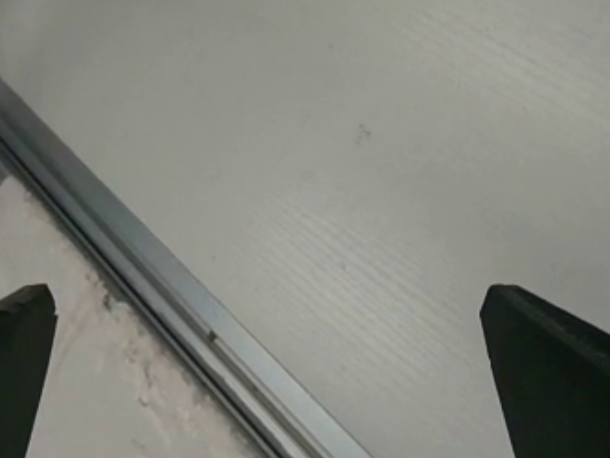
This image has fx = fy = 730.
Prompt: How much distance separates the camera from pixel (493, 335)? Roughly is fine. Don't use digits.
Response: fifteen centimetres

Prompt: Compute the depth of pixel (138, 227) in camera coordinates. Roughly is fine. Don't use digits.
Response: forty-two centimetres

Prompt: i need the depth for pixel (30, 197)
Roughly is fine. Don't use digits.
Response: forty-seven centimetres

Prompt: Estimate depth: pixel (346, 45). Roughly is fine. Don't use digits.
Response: thirty-seven centimetres

